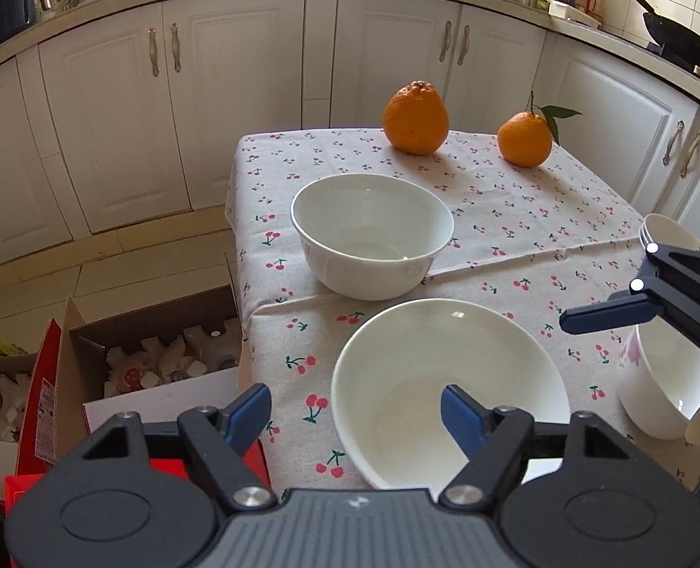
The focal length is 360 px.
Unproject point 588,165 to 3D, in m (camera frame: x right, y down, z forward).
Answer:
(0.780, -0.405, 0.955)

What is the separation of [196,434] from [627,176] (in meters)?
1.196

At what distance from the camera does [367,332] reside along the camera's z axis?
0.168m

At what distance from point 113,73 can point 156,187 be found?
0.401m

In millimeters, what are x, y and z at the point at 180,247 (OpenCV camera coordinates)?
(-576, -131, 1132)

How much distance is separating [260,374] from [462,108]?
120.9cm

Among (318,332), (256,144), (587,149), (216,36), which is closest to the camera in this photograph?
(318,332)

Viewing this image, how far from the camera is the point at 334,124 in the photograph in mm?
1046

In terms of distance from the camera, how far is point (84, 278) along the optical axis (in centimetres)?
101.0

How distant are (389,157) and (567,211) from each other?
23.5cm

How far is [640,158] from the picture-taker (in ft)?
2.442

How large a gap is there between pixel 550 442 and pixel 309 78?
3.479 feet

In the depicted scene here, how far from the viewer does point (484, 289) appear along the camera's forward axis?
0.897ft

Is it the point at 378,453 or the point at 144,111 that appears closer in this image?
the point at 378,453

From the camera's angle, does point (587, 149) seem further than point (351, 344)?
Yes

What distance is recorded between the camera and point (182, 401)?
462 millimetres

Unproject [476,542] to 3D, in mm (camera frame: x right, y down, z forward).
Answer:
(18, 37, 40)

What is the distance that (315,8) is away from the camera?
76.0 cm

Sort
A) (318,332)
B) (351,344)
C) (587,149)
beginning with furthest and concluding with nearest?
(587,149) → (318,332) → (351,344)

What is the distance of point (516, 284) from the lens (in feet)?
0.924

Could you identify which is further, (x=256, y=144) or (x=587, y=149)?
(x=587, y=149)

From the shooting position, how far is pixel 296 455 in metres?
0.174

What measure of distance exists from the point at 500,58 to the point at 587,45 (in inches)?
12.55
